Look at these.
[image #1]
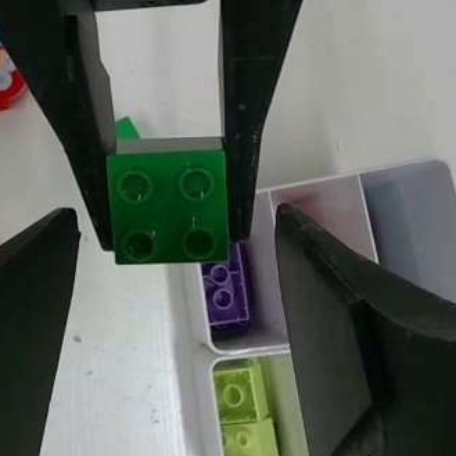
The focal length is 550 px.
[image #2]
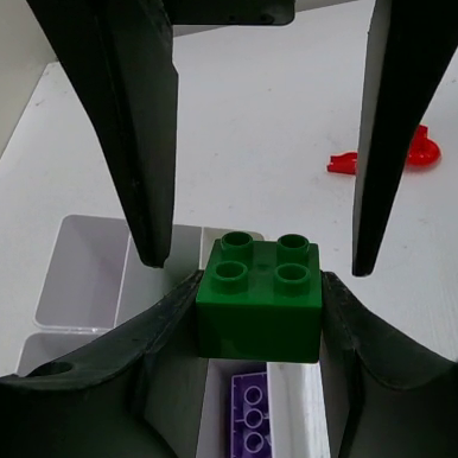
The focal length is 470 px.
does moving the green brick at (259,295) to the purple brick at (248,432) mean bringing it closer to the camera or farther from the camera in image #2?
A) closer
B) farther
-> B
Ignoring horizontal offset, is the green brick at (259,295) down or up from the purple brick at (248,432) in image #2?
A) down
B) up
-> B
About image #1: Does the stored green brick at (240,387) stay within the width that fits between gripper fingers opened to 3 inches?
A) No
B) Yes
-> B
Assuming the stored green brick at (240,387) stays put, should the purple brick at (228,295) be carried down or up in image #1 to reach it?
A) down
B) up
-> A
